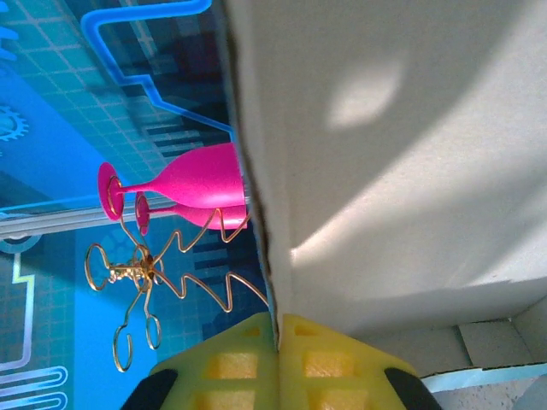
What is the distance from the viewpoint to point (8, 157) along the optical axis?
1.942 feet

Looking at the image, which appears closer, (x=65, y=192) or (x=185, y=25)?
(x=185, y=25)

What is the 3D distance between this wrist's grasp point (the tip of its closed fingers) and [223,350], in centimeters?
2.5

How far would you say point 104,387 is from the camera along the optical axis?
2.483ft

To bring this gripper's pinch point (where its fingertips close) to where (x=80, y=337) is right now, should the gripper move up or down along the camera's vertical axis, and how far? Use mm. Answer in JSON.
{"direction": "down", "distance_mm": 273}

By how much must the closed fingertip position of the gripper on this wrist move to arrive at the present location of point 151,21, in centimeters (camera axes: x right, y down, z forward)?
(-14.1, -24.7, 28.4)

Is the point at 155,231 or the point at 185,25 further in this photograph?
the point at 155,231

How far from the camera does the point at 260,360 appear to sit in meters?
0.07

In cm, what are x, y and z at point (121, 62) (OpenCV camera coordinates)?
(-19.7, -18.8, 42.7)

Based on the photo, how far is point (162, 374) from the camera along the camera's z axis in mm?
62

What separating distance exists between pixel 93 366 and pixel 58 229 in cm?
35.3

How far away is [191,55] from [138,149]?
0.855 ft

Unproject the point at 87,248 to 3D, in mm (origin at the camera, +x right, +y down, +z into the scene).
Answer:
(-480, 102, 852)

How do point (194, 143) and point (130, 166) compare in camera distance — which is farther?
point (130, 166)

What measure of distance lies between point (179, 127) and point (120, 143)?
0.12 metres

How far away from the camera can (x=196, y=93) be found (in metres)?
0.50

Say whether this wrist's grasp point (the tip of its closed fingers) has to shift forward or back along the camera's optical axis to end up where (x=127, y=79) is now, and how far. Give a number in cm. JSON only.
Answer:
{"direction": "forward", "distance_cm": 36.5}

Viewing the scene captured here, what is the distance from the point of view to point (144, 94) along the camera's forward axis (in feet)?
1.61

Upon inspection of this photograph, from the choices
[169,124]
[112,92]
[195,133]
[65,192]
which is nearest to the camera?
[112,92]

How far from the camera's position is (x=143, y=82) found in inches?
18.32

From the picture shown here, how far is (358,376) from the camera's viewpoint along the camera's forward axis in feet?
0.20

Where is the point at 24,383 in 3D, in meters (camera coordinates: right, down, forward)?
(-0.569, 0.397, 0.753)

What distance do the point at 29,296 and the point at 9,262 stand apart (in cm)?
10.7

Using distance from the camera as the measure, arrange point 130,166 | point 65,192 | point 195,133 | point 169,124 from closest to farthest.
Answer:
point 169,124 → point 195,133 → point 130,166 → point 65,192

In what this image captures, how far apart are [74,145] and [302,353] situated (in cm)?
64.4

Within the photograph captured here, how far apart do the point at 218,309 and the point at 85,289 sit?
33.6 centimetres

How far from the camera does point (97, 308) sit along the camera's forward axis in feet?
2.65
